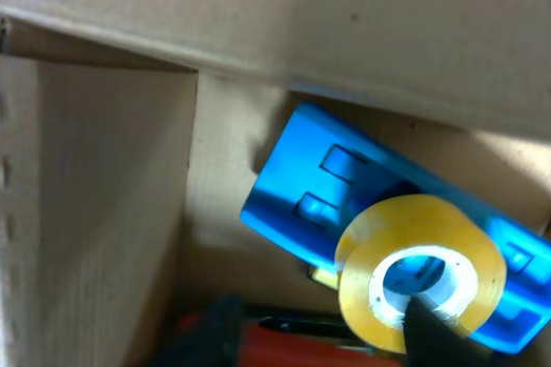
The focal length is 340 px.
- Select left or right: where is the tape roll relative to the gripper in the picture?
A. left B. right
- B
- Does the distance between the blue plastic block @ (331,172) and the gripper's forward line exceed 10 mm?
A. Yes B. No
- A
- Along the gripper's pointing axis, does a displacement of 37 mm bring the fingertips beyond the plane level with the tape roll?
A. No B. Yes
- B
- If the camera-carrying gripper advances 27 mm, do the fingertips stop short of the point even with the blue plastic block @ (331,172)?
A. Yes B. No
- A
